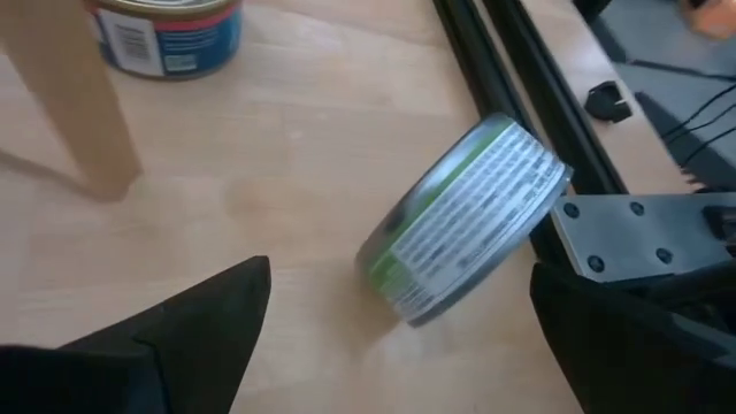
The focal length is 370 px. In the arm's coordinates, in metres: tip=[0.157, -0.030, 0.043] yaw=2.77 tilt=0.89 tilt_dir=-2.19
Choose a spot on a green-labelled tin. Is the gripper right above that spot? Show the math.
Green-labelled tin: pixel (467, 219)
Where the gripper would land: (397, 277)
Offset right in the picture ~ 0.015 m
Offset up in the picture ~ 0.013 m
Picture right, in the arm's axes = (cos(yaw), sin(yaw)) = (cos(2.77), sin(2.77)) = (-0.932, 0.363)
Picture up, in the arm's axes = (-sin(yaw), cos(yaw)) = (-0.363, -0.932)
Move = offset right * picture right + offset up * picture up = 0.015 * (-0.932, 0.363) + 0.013 * (-0.363, -0.932) = (-0.019, -0.007) m
New position = tip + move = (0.157, -0.030) + (-0.019, -0.007) = (0.138, -0.037) m
Distance to move = sqrt((-0.019)**2 + (-0.007)**2) = 0.02025 m
Lined up (within 0.02 m)? 0.02025 >= 0.02, so no
